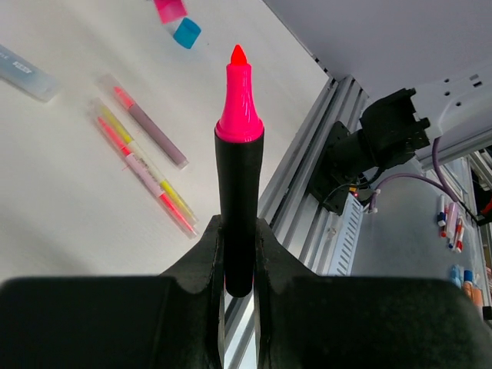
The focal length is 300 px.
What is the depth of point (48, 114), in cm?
25.7
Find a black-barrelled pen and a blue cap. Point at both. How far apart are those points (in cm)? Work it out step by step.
Black-barrelled pen: at (237, 184), depth ≈ 10.1 cm
Blue cap: at (187, 34), depth ≈ 38.1 cm
Offset across the image ≈ 20.9 cm
Depth offset = 38.1 - 10.1 = 28.0 cm
Total distance = √(offset across the image² + depth offset²) = √(20.9² + 28.0²) = 34.9 cm
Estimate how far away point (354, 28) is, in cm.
64.1
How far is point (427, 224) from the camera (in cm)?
64.2
